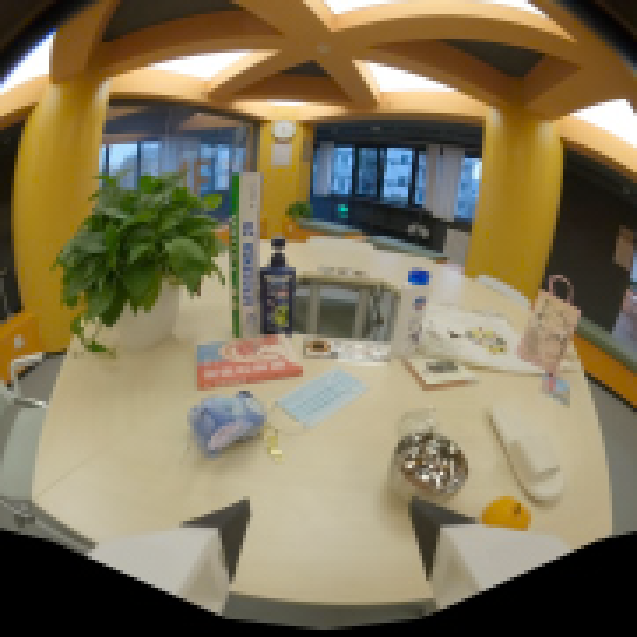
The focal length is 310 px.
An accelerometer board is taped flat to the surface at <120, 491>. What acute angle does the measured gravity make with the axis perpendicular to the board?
0°
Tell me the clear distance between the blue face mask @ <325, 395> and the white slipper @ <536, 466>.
25.3 cm
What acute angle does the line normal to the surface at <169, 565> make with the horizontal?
54°
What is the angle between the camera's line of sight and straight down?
64°
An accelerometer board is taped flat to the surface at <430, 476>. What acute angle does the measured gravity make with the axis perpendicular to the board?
10°
